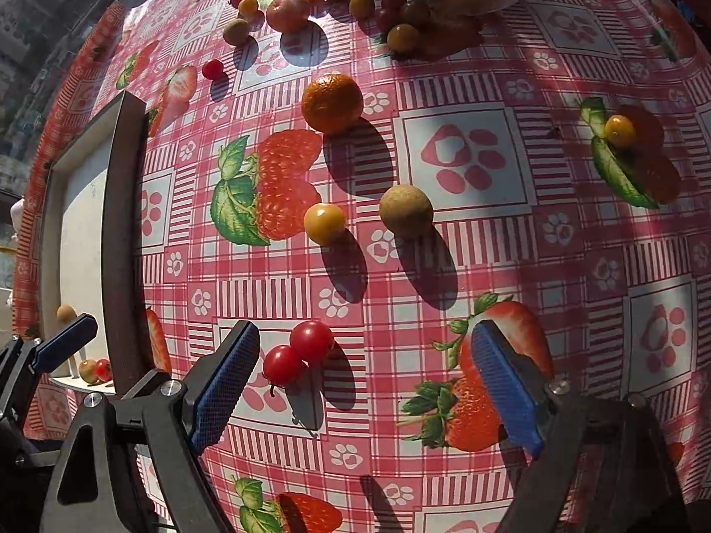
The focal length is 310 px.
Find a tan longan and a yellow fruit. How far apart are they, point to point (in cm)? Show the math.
Tan longan: at (404, 209), depth ≈ 14.5 cm
Yellow fruit: at (324, 222), depth ≈ 15.7 cm
Offset in the image plane ≈ 4.0 cm
Depth offset = 15.7 − 14.5 = 1.2 cm
Distance = √(offset in the image plane² + depth offset²) = √(4.0² + 1.2²) = 4.2 cm
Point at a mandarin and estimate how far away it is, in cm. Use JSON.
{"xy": [331, 102], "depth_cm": 15.8}
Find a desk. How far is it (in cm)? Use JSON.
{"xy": [520, 251], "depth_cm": 14.9}
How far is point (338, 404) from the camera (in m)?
0.155
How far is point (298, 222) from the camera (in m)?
0.181
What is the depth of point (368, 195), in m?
0.173
